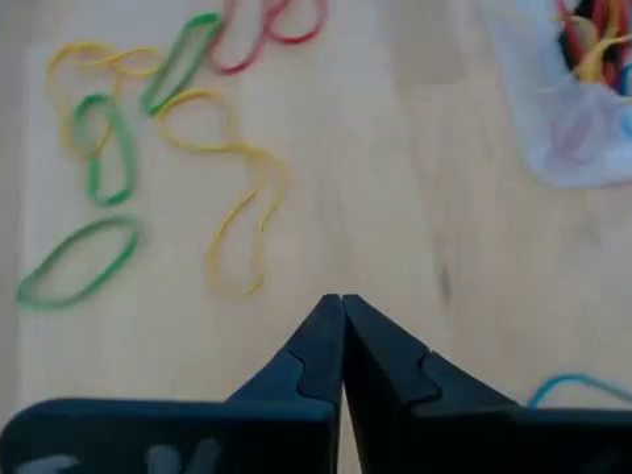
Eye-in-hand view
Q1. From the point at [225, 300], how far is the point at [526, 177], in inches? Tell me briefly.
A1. Between the point at [225, 300] and the point at [526, 177], the distance is 7 in.

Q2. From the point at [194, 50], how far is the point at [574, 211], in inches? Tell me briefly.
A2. Between the point at [194, 50] and the point at [574, 211], the distance is 10 in.

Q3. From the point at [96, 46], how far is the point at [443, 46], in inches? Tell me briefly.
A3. Between the point at [96, 46] and the point at [443, 46], the distance is 9 in.

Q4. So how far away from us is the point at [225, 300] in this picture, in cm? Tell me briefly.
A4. The point at [225, 300] lies at roughly 23 cm from the camera.

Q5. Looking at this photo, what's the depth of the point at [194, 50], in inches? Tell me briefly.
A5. The camera sees the point at [194, 50] at a depth of 11 in.

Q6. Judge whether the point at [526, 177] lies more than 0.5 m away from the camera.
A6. No

